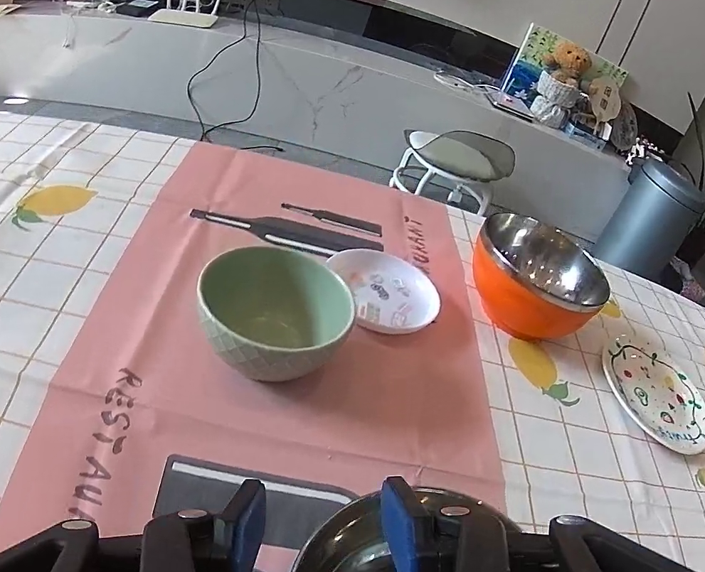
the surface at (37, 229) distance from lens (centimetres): 37.7
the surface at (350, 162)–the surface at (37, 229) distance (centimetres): 125.6
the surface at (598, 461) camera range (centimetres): 35.9
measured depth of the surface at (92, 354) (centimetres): 30.1
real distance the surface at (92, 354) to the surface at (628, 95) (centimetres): 189.0
